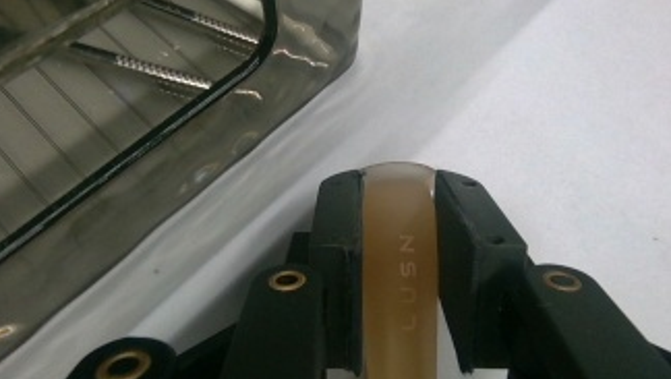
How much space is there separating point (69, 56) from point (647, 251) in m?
0.168

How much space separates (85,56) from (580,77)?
14.8 cm

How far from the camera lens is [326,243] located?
0.074 metres

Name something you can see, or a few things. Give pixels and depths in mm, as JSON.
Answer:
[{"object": "tan spoon handle", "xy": [398, 243], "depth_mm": 79}]

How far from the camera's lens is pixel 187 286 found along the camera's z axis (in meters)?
0.108

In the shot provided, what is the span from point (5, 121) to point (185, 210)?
5.6cm

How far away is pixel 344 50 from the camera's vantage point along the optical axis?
122 millimetres

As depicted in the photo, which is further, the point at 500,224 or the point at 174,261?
the point at 174,261

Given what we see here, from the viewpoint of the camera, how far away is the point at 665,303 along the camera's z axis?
0.108m

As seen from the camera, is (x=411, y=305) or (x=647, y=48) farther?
(x=647, y=48)

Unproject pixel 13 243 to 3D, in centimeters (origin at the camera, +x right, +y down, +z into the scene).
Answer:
(-5.4, 0.9, 7.7)

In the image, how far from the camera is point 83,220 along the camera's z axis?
3.41 inches

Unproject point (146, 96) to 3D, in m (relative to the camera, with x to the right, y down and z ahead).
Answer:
(-0.052, -0.026, 0.127)

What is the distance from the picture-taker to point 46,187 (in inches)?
4.57

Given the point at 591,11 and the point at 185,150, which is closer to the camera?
the point at 185,150

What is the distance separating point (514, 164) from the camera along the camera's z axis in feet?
0.403

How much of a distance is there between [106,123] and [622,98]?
5.90 inches

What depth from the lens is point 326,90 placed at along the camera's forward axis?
13.1cm
